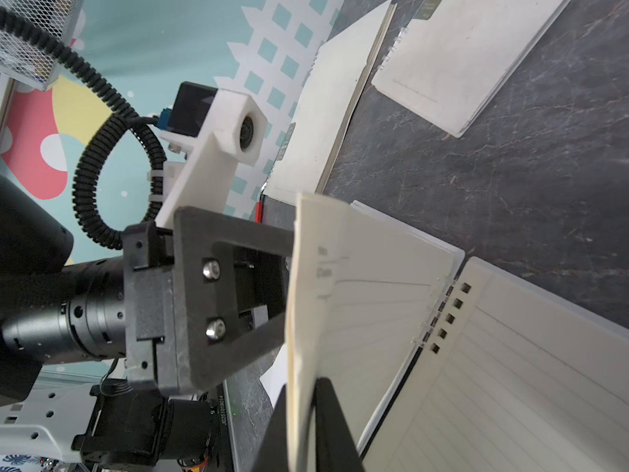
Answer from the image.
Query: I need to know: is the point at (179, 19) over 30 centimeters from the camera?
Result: Yes.
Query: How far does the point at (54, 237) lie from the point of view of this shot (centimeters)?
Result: About 14.7 centimeters.
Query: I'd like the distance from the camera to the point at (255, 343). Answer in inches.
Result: About 4.8 inches.
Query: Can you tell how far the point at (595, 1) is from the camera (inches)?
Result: About 6.9 inches.
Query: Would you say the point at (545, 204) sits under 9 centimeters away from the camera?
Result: No.
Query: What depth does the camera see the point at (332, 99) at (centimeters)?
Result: About 42.2 centimeters.
